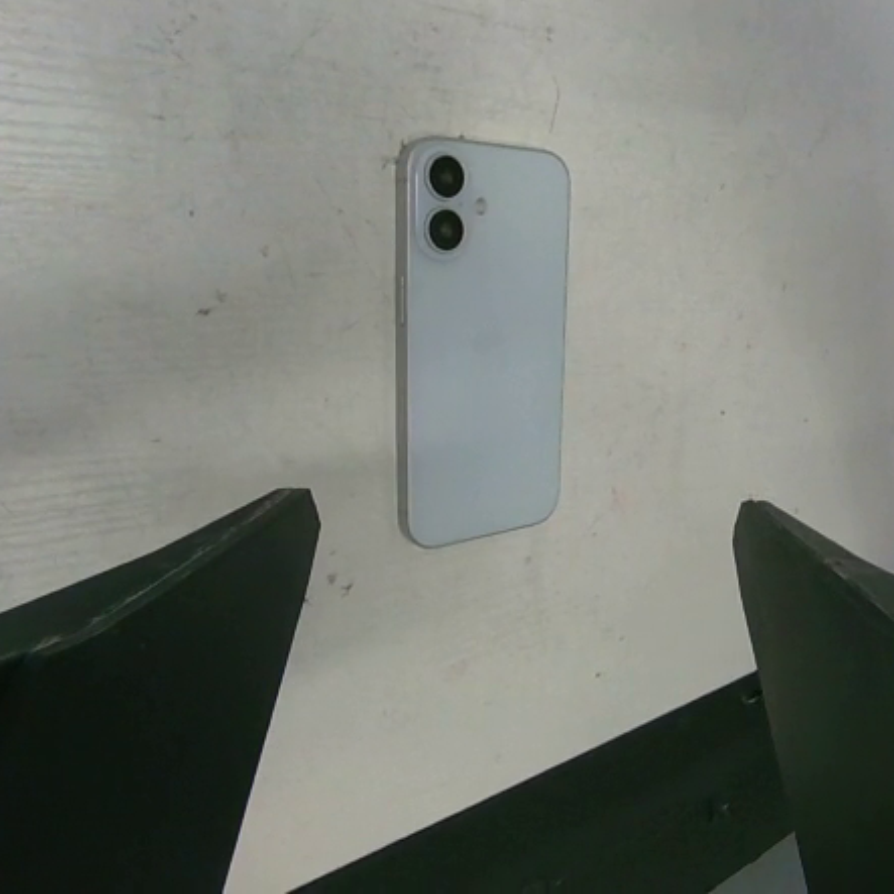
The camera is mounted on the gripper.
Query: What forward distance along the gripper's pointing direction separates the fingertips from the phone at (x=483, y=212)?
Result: 6.0in
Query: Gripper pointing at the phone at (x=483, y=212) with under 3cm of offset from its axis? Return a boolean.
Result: false
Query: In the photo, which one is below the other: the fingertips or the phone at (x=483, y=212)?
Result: the fingertips
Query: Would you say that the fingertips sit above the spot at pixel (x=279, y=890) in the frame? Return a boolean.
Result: true
